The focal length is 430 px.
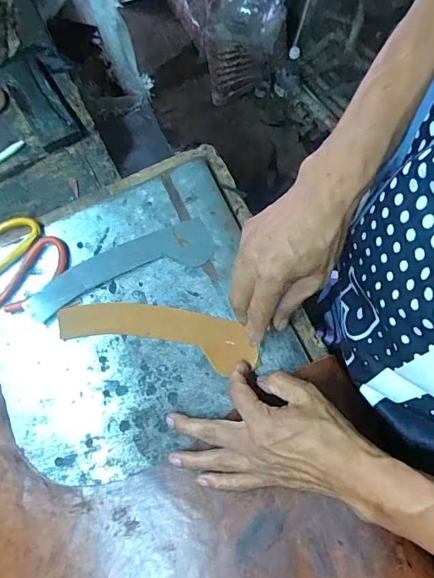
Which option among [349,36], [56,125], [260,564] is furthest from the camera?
[349,36]

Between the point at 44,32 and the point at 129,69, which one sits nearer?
the point at 44,32

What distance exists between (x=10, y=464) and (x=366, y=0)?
174.1cm

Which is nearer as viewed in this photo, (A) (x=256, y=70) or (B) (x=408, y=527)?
(B) (x=408, y=527)

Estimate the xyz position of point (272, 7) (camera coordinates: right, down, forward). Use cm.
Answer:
(18.9, -96.0, 146.2)

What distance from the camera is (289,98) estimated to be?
1.598 m

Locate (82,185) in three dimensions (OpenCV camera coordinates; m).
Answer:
(-0.164, -0.126, 0.522)

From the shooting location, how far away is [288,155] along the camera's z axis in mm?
1587

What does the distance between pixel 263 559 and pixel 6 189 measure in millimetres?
487

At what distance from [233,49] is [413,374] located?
1.503 meters

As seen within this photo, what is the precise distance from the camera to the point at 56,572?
368 millimetres

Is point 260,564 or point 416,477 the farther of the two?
point 260,564

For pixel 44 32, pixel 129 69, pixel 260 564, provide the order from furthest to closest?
pixel 129 69 > pixel 44 32 > pixel 260 564

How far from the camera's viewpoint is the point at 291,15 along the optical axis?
5.128 feet

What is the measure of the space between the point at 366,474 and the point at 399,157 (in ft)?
0.782

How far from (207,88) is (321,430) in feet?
5.241

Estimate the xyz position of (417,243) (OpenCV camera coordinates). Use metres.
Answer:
(0.129, -0.029, 0.275)

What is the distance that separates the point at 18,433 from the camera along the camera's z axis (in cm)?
41.0

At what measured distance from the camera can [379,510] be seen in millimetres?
304

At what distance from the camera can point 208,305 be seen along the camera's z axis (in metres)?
0.437

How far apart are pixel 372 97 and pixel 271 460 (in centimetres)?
29.6

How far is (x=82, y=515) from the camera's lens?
383 mm

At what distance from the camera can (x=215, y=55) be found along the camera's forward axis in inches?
59.32
